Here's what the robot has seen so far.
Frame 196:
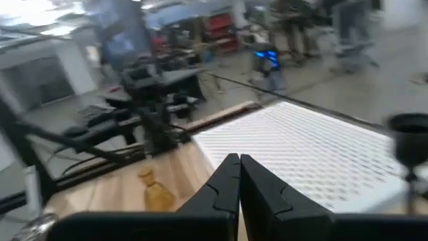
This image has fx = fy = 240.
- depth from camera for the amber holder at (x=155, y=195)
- Around 512 millimeters.
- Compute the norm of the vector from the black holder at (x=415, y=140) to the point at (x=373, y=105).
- Estimated: 2815 millimeters.
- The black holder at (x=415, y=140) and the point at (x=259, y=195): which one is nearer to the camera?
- The point at (x=259, y=195) is in front.
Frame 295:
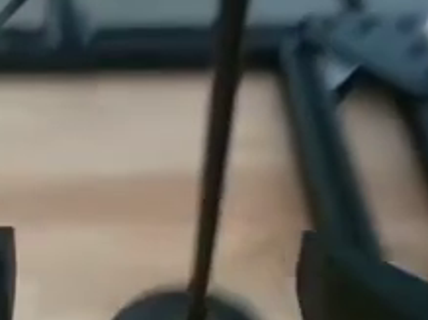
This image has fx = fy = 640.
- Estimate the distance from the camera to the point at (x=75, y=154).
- Roughly 297 millimeters from the viewpoint.
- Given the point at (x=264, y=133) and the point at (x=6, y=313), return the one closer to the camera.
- The point at (x=6, y=313) is nearer the lens.
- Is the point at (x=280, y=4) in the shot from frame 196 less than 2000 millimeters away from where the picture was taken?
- nope
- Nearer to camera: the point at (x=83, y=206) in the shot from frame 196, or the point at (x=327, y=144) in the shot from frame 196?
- Looks like the point at (x=327, y=144) in the shot from frame 196.
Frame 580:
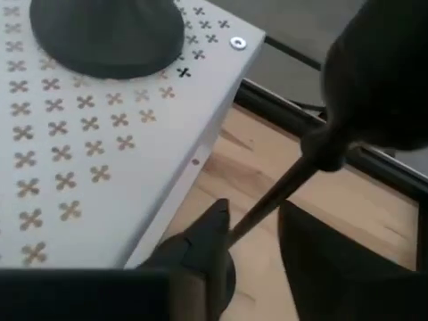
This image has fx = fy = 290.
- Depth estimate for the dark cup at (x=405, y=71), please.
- About 47 millimeters.
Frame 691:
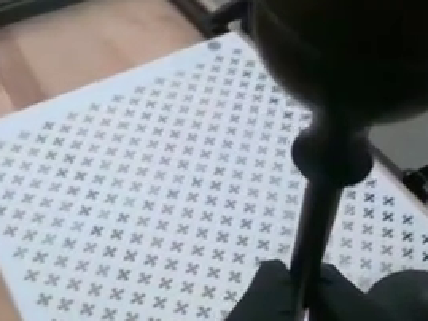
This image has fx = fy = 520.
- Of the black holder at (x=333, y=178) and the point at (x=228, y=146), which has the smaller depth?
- The closer one is the black holder at (x=333, y=178).
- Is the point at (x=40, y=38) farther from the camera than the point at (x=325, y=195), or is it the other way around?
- The point at (x=40, y=38) sits farther back.
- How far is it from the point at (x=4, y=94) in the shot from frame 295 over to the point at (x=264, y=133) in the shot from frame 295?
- Close to 134 millimeters.
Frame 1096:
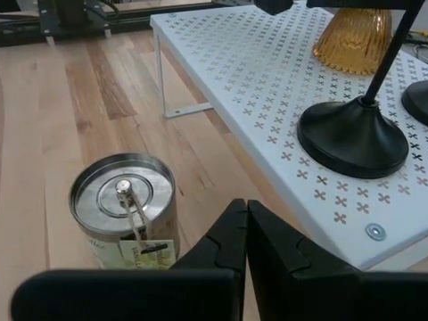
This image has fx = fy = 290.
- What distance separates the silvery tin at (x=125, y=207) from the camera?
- The depth is 205 millimeters.
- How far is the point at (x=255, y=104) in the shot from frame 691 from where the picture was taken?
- The camera is 353 millimeters from the point at (x=255, y=104) in the shot from frame 691.
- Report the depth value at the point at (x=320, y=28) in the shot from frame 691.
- The point at (x=320, y=28) in the shot from frame 691 sits about 71 millimeters away.
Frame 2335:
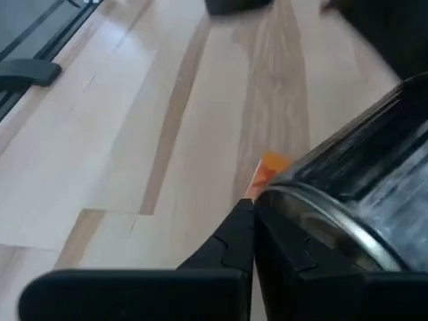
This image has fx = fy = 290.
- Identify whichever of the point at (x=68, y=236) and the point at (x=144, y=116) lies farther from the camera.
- The point at (x=144, y=116) is further away.
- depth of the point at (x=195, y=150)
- Maybe 192 millimeters.
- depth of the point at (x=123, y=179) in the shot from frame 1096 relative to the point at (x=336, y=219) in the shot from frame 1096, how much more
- By about 73 millimeters.
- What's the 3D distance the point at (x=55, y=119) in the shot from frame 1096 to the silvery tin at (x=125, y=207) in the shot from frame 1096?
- roughly 267 millimeters
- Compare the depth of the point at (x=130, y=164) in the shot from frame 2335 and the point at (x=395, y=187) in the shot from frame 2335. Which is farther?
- The point at (x=130, y=164) in the shot from frame 2335, I'd say.
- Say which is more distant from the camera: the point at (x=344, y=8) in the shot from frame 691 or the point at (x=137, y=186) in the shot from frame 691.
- The point at (x=137, y=186) in the shot from frame 691 is deeper.
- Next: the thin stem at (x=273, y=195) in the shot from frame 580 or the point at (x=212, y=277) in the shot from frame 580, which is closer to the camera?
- The point at (x=212, y=277) in the shot from frame 580 is closest.
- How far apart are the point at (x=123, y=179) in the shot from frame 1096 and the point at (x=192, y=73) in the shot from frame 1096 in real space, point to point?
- My estimate is 105 millimeters.
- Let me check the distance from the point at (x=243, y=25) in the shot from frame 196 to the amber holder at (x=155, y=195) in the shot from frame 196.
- About 4573 millimeters.
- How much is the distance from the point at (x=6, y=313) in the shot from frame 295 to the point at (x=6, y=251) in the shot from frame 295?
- Straight line: 10 millimeters.
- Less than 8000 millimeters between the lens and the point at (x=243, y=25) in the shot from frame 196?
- yep
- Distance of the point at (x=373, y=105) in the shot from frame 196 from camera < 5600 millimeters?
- yep
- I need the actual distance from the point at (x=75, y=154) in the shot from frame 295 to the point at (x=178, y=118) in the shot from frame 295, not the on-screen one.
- My estimate is 55 millimeters.
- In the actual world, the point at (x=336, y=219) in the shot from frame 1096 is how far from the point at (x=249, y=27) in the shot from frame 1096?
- approx 246 millimeters
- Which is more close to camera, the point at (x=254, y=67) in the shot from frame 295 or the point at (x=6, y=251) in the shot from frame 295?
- The point at (x=6, y=251) in the shot from frame 295, it seems.
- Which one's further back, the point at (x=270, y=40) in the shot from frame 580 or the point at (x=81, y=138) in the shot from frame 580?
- Farther: the point at (x=270, y=40) in the shot from frame 580
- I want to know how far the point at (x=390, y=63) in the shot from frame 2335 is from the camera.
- Its depth is about 122 millimeters.
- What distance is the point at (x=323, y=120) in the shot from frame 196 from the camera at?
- The depth is 399 millimeters.
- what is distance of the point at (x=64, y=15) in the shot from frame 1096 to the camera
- About 561 millimeters from the camera.
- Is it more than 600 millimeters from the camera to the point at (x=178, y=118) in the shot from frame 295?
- nope
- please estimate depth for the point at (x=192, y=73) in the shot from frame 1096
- Close to 249 millimeters.
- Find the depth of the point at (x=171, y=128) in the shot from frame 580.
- About 124 millimeters.
